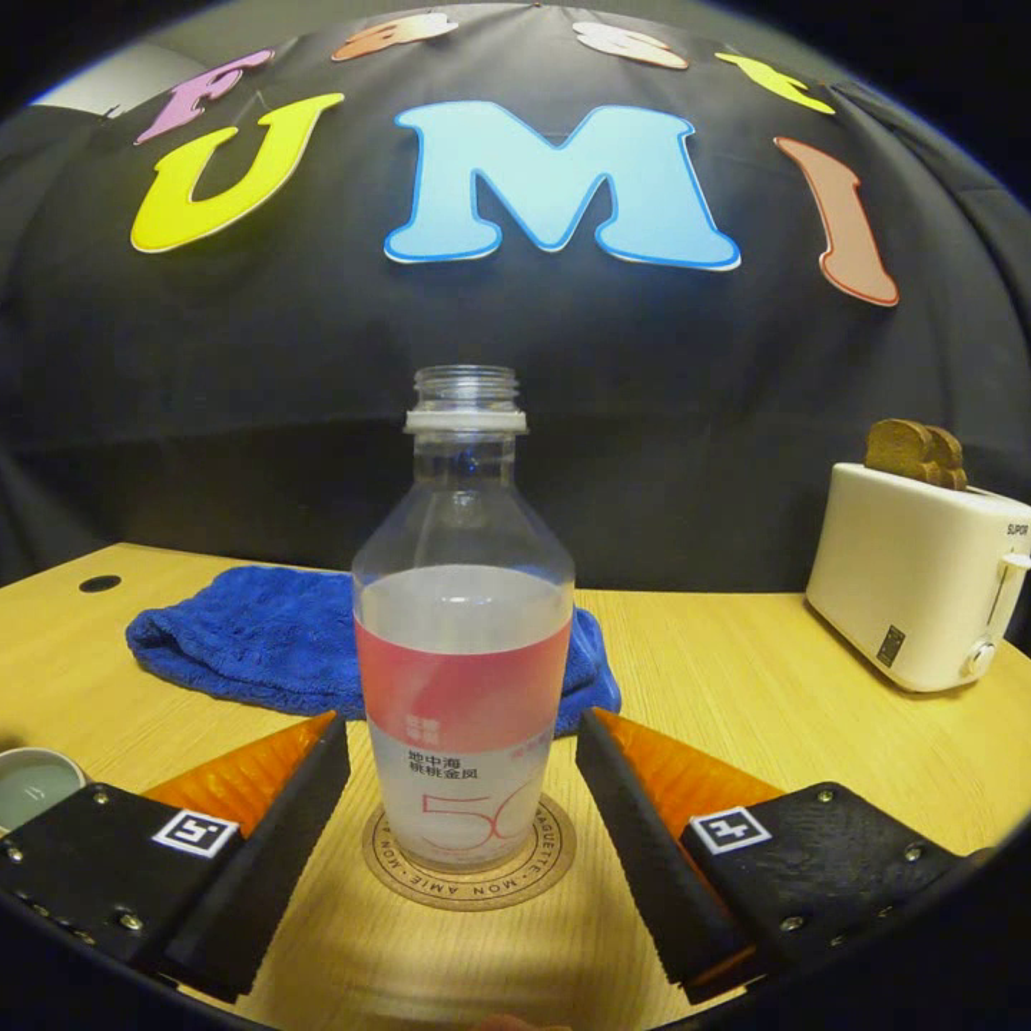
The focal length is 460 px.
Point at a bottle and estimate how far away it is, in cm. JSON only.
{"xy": [461, 574], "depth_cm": 10.0}
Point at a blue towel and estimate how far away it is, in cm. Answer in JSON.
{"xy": [251, 642], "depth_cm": 28.2}
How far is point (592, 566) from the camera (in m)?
0.44
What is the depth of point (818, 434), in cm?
34.5
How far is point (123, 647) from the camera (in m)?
0.31
